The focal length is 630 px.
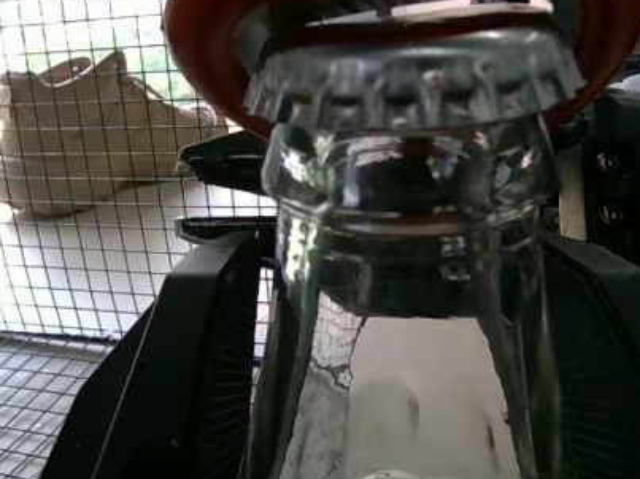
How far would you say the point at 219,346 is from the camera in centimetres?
7.3

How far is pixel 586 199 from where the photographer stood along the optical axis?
0.445 ft

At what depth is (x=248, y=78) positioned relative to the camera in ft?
0.24

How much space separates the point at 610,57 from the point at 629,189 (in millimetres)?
70

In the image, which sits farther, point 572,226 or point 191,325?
point 572,226

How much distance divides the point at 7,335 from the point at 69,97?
0.24m

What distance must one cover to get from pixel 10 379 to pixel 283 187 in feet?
0.97

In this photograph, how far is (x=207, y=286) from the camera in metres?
0.08

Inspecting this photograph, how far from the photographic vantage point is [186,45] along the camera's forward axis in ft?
0.22

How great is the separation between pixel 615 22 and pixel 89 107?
0.53m

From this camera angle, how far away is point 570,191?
0.453 feet

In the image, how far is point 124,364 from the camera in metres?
0.07

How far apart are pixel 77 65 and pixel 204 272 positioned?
541 millimetres

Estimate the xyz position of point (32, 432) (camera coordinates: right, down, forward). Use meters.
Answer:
(-0.125, 0.084, 0.278)

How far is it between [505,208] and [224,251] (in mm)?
37

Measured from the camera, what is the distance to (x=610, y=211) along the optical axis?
5.27 inches

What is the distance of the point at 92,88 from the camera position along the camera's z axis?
533mm

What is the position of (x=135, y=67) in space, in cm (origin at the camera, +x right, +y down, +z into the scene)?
(-17.0, -16.0, 57.6)

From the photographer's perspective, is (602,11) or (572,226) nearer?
(602,11)

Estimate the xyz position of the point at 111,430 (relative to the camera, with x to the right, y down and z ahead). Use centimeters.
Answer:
(-2.0, 1.9, 6.3)
